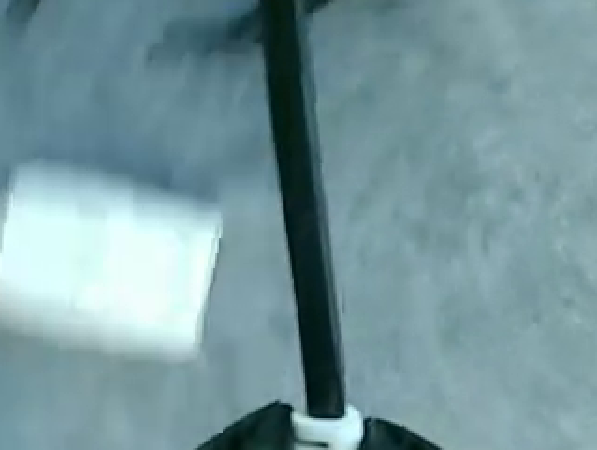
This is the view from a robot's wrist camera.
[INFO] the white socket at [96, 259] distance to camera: 9 inches
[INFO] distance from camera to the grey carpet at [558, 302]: 10 inches
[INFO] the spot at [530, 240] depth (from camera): 10 inches
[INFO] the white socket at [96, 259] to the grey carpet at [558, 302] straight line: 5 inches
